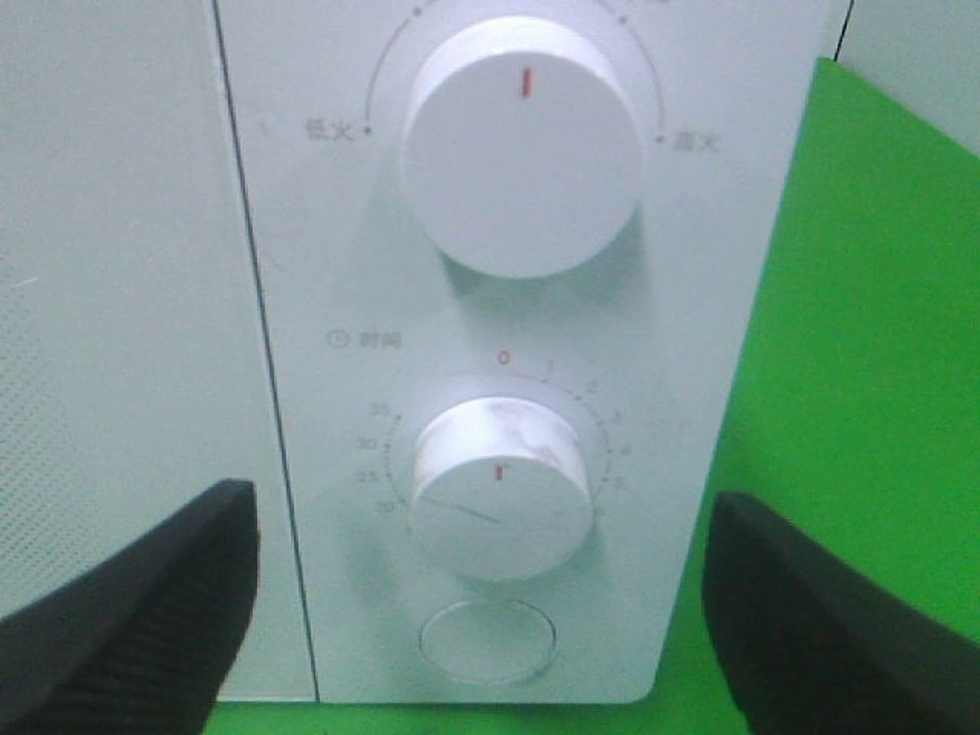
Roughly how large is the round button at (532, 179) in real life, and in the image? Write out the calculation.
Real span: about 3.9 cm
Edge pixels: (459, 33), (575, 265)
Span in the image = sqrt((575 - 459)^2 + (265 - 33)^2) = 259 px
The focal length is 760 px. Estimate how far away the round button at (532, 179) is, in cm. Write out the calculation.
Depth = focal length * real span / span in the image = 760 * 3.9 / 259 = 11.4 cm
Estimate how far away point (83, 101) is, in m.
0.121
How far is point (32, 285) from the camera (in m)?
0.138
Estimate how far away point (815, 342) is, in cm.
40.8
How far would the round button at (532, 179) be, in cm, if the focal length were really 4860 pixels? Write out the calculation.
Depth = focal length * real span / span in the image = 4860 * 3.9 / 259 = 73.2 cm
